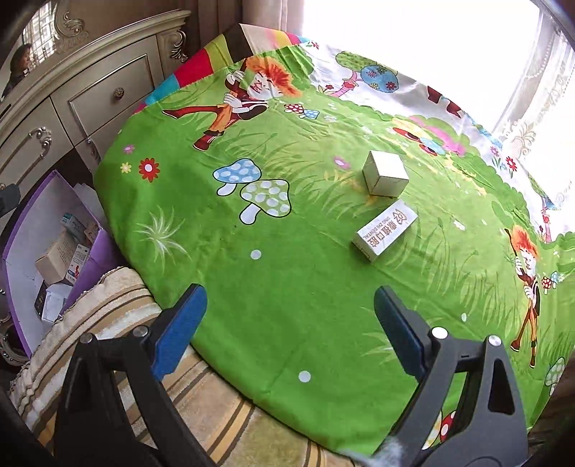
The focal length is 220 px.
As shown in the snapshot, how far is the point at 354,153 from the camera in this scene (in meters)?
0.287

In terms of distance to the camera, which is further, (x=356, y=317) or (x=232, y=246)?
(x=232, y=246)

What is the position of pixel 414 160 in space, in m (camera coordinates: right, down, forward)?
(0.194, -0.098, 0.299)

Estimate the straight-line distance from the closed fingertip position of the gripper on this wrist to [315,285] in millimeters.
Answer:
61

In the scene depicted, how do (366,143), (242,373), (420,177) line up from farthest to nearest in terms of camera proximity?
(366,143) > (420,177) > (242,373)

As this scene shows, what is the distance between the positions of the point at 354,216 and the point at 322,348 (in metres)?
0.136

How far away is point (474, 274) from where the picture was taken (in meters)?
0.196

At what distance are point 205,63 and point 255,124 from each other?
159 millimetres

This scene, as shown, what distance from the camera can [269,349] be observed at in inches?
5.96

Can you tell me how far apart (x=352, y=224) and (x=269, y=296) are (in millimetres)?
110

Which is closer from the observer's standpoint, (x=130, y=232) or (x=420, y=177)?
(x=130, y=232)

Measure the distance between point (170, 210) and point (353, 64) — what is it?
1.746 feet

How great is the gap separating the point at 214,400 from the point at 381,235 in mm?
201

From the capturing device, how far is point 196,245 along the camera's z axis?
0.632 feet

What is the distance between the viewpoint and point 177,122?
270mm

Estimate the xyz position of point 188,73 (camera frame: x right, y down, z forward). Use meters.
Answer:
(-0.171, -0.251, 0.278)

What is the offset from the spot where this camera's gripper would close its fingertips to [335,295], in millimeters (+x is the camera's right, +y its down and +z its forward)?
(37, 25, 52)

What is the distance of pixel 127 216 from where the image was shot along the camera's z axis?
19.5 centimetres

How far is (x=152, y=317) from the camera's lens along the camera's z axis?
14.6cm

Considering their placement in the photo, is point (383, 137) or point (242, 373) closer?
point (242, 373)

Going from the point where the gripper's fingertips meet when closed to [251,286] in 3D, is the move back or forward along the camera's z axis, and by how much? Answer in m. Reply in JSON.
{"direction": "forward", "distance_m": 0.049}

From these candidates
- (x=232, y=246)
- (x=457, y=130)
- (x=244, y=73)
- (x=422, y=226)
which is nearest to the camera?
(x=232, y=246)

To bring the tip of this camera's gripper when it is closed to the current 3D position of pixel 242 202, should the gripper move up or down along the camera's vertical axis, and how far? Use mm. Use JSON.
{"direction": "up", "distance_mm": 58}

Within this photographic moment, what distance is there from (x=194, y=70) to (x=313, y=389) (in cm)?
45.2

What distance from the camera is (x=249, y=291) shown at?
0.577 ft

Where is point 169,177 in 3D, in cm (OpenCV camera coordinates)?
(-14.6, -5.4, 23.3)

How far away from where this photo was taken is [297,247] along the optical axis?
7.93 inches
